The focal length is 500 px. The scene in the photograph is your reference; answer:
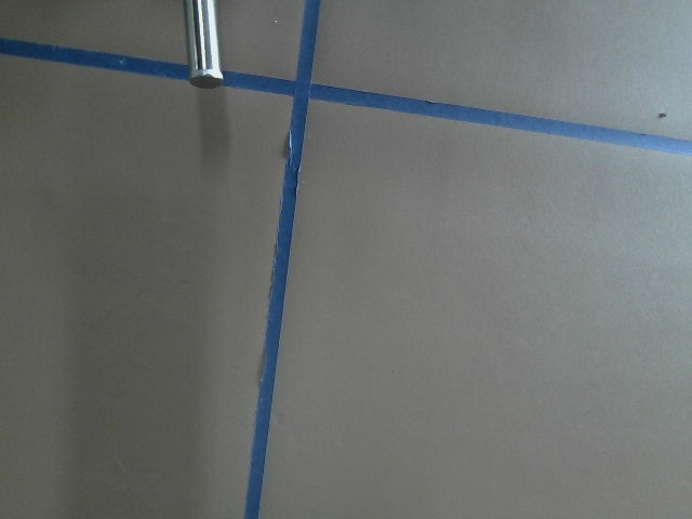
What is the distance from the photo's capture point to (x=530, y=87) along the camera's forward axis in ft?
1.152

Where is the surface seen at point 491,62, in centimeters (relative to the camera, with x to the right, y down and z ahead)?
(10.0, -13.6, 34.7)

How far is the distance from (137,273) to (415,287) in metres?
0.190

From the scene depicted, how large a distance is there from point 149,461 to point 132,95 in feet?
0.813

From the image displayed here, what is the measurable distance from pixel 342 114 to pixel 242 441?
0.238m

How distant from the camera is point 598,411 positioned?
1.227 ft

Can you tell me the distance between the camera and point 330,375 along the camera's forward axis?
35.3 cm

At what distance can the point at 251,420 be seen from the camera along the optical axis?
35.0cm

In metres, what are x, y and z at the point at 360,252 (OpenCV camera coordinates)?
(0.009, -0.004, 0.348)

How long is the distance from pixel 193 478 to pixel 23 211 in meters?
0.213

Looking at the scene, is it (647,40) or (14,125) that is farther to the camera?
(647,40)

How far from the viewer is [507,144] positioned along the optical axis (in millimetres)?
352

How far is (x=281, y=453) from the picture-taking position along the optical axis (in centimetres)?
35.4

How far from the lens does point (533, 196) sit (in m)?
0.357

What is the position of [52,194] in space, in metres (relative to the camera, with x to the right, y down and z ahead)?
(-0.193, -0.042, 0.327)

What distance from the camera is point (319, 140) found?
340 millimetres

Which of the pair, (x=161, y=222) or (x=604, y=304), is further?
(x=604, y=304)

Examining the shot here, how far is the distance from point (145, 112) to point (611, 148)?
32.5cm

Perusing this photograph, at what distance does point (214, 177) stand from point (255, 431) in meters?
0.178

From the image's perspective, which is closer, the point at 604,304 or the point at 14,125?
the point at 14,125

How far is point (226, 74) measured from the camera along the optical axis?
33.2cm
